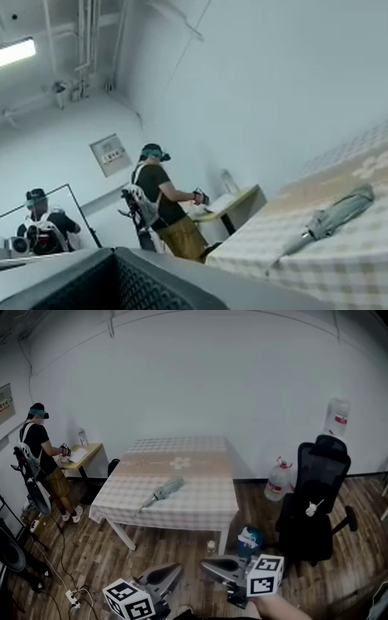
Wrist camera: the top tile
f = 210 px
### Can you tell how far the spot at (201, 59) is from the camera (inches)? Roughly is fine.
75 inches

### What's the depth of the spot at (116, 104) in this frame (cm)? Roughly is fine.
323 centimetres

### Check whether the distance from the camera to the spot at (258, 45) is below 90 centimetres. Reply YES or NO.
NO

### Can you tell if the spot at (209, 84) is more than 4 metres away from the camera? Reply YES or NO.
NO

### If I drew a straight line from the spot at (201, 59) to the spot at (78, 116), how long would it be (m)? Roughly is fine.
2.07 metres

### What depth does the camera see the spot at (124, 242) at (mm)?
2647 millimetres

